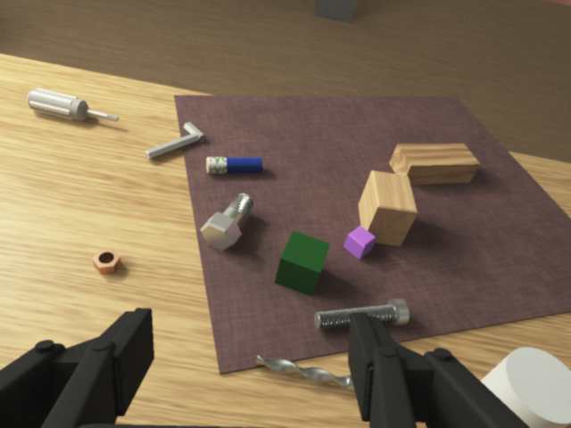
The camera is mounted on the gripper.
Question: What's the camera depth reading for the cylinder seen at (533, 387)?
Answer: 10.0 in

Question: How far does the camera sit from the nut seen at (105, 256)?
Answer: 12.5 in

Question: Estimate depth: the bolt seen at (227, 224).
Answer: 12.9 in

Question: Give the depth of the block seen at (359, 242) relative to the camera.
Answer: 13.7 in

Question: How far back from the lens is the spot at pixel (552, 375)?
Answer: 10.2 in

